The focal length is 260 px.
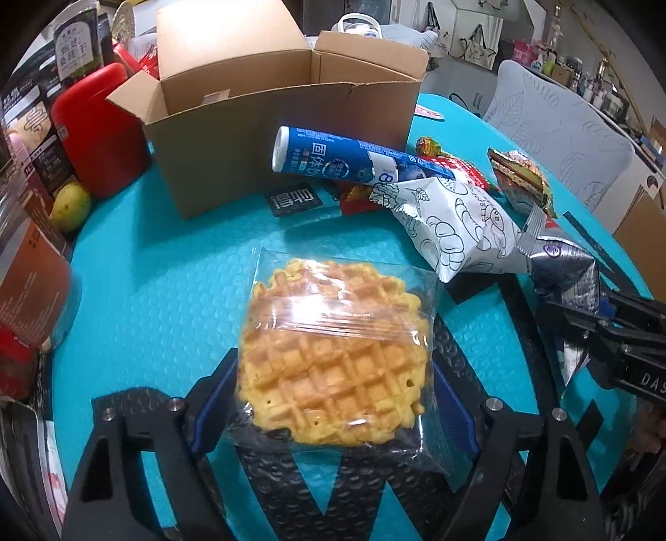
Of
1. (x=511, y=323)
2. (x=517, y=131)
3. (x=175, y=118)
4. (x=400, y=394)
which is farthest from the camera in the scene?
(x=517, y=131)

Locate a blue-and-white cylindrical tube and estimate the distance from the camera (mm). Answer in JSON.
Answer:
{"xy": [346, 160], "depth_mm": 135}

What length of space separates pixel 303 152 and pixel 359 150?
0.034 m

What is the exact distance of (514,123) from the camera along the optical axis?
0.448 meters

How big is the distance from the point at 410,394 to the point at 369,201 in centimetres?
12.9

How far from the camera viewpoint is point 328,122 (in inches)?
6.59

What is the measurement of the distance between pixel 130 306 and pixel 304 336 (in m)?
0.129

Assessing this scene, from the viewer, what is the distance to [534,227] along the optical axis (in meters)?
0.124

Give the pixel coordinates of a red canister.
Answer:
(96, 137)

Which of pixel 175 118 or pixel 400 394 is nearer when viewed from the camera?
pixel 400 394

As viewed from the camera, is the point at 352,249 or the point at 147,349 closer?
the point at 147,349

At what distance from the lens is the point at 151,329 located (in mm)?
123

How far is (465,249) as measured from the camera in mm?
121

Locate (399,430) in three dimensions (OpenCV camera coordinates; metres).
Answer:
(0.026, 0.057, 0.083)

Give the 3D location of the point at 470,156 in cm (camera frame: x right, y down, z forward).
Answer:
(17.8, -16.0, 26.3)

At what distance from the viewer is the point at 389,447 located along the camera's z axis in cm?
8.6

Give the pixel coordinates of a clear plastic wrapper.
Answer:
[333,354]

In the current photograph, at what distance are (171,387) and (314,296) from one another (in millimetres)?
91

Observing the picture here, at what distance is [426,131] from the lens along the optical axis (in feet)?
0.953

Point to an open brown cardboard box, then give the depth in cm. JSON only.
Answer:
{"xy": [257, 118], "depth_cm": 13.8}

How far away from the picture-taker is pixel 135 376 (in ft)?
0.347
